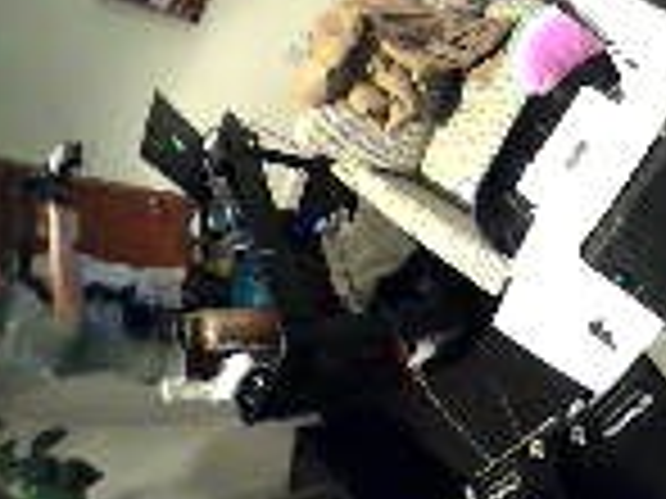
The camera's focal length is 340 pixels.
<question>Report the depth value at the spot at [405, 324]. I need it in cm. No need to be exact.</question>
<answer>92</answer>
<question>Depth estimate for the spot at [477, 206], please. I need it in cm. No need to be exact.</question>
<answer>28</answer>
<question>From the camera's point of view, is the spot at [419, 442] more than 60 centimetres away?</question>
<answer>yes</answer>
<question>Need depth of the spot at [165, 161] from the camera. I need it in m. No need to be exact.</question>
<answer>0.86</answer>
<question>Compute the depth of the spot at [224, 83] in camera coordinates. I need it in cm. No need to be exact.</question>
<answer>209</answer>
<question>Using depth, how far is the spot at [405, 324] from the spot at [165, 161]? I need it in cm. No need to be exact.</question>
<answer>74</answer>
